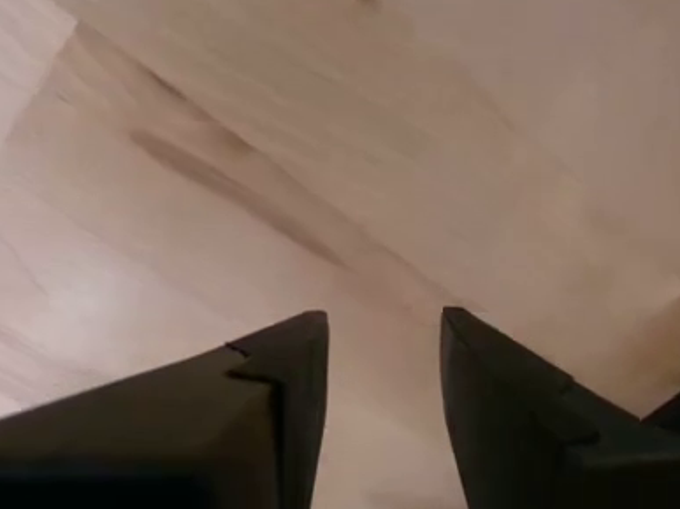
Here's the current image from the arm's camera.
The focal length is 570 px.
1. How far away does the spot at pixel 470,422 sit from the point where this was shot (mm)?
Maybe 88 mm.
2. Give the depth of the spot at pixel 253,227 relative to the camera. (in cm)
15.5 cm from the camera.
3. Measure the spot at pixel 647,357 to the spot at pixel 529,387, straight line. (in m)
I get 0.127 m.
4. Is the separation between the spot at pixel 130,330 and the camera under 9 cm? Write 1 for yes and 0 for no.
0
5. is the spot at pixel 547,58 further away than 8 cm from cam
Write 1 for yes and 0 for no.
1
